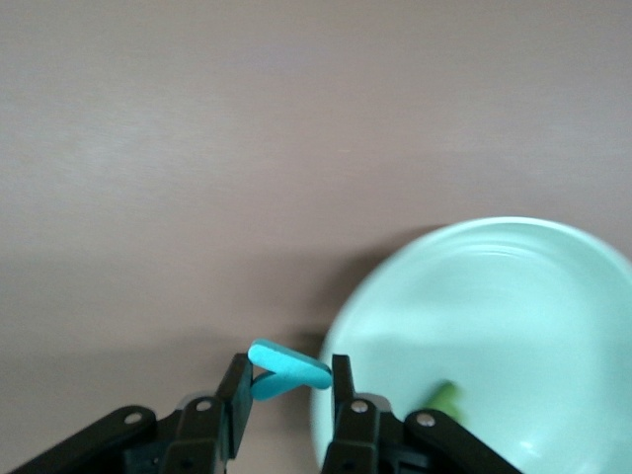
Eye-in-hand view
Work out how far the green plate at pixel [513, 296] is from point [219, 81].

0.201 m

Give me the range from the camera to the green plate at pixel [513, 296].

0.217 m

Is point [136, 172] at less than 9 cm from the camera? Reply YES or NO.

NO

